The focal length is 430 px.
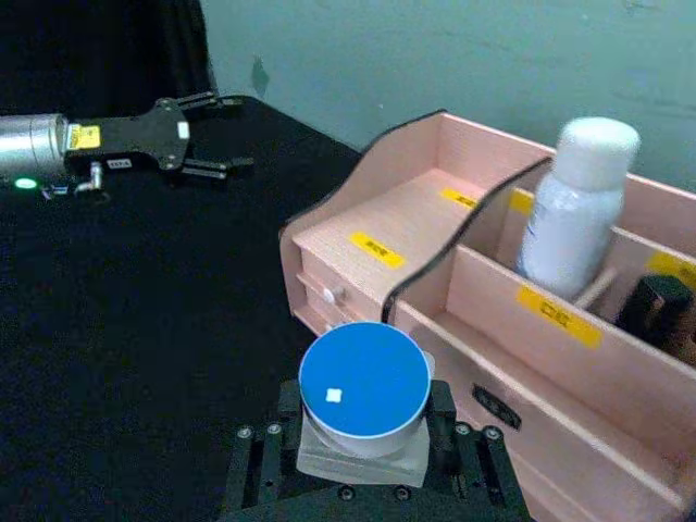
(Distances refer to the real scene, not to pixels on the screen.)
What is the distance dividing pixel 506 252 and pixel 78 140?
35.7 cm

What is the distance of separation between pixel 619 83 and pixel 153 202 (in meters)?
0.515

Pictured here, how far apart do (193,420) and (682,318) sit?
0.312 m

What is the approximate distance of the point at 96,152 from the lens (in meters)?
0.346

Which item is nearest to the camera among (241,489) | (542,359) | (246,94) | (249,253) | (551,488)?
(241,489)

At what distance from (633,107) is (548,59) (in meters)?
0.083

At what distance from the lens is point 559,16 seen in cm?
35.4

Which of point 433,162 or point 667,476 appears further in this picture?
point 433,162

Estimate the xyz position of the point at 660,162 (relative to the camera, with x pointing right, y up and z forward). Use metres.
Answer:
(0.253, 0.079, 0.340)

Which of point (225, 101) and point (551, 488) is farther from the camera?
point (225, 101)

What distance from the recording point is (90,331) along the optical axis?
377 mm

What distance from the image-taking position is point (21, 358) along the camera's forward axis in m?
0.355

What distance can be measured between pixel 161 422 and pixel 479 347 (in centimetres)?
23.2

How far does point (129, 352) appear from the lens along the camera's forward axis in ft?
1.171

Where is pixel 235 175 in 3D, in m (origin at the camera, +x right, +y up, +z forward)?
(-0.097, 0.075, 0.377)

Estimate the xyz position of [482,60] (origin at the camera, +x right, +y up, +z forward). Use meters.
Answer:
(0.137, 0.202, 0.427)

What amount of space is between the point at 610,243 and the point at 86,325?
1.382 ft

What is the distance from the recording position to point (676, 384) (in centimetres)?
20.8

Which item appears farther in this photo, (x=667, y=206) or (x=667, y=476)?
(x=667, y=206)

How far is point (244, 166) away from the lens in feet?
1.215

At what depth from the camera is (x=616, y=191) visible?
21.8 cm

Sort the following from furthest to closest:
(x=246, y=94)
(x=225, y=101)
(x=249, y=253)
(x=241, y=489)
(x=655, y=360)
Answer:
(x=246, y=94)
(x=249, y=253)
(x=225, y=101)
(x=655, y=360)
(x=241, y=489)

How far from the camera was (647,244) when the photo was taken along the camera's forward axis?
0.247m
